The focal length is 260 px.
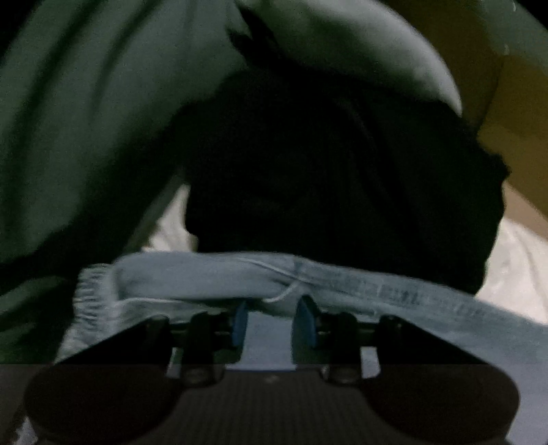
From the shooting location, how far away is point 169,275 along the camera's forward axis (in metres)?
0.142

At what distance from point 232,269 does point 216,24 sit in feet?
0.608

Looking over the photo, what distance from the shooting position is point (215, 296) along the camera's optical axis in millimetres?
142

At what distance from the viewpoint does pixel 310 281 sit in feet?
0.470

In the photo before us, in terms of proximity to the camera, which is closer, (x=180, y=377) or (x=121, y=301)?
(x=180, y=377)

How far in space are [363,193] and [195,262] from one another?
11.3 centimetres

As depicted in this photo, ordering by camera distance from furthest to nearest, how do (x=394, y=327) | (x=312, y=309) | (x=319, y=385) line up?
1. (x=312, y=309)
2. (x=394, y=327)
3. (x=319, y=385)

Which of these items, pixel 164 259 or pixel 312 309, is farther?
pixel 164 259

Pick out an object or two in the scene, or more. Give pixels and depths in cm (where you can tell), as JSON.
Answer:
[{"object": "white thread", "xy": [281, 295]}, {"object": "black garment", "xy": [342, 178], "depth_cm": 15.6}, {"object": "light-blue denim garment", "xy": [212, 280], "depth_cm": 14.2}]

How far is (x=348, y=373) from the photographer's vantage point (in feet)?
0.187

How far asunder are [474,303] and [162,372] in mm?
182

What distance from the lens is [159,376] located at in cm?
5.4

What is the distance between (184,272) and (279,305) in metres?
0.060

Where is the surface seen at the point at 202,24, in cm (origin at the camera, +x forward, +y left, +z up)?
(13.5, 5.3, 15.8)

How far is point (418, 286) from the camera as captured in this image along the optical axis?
0.134m

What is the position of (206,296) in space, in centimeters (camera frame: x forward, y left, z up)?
(14.2, 4.0, -3.7)

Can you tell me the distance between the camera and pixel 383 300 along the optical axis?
0.458 ft

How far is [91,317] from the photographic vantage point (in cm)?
12.8
